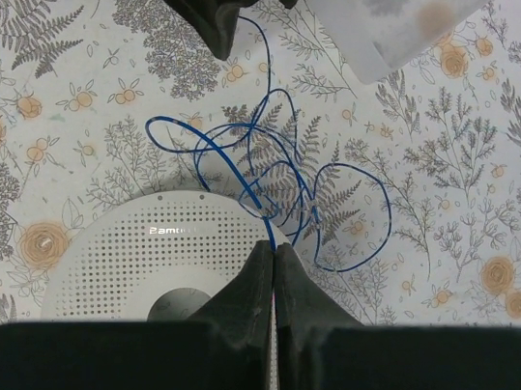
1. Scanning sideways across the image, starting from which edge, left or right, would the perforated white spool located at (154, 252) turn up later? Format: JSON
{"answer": "right"}
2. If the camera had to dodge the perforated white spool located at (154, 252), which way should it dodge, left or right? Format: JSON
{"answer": "right"}
